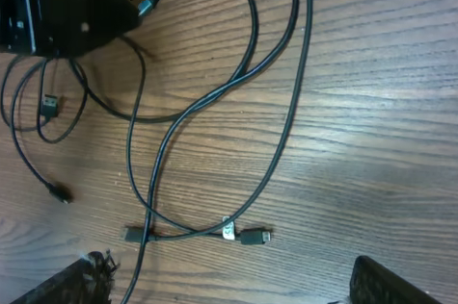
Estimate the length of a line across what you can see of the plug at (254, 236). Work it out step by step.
Real size ≈ 2.8 cm
Endpoints: (238, 238), (271, 235)
Apparent size = √((271 − 238)² + (238 − 235)²) = 33 px
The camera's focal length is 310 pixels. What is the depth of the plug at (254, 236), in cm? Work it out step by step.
Distance from the camera = focal length × real size ÷ apparent size = 310 × 2.8 ÷ 33 = 26.3 cm
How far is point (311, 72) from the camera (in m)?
0.241
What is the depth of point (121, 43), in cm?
31.4
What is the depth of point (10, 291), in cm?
41.8
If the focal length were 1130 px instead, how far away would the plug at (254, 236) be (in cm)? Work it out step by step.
Distance from the camera = focal length × real size ÷ apparent size = 1130 × 2.8 ÷ 33 = 95.9 cm
